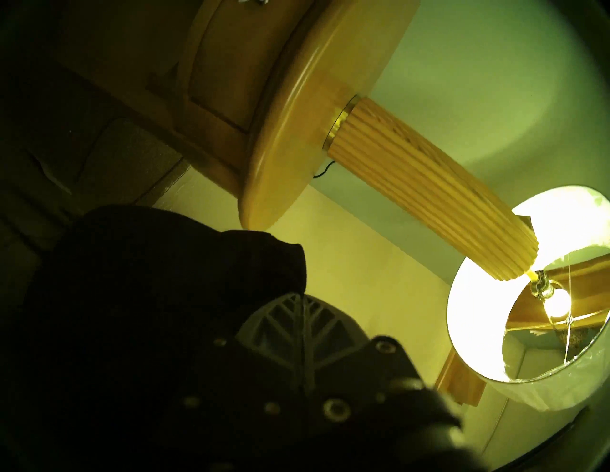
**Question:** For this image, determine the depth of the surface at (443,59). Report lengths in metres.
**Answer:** Around 0.473 m

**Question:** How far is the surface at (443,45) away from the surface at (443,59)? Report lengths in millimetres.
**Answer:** Around 34 mm

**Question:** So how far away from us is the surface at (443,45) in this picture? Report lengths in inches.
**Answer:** Around 17.6 in

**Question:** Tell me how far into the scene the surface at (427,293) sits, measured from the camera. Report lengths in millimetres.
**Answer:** Around 1282 mm

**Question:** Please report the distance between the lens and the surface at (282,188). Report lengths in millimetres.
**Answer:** Around 302 mm

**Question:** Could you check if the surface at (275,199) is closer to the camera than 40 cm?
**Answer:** Yep

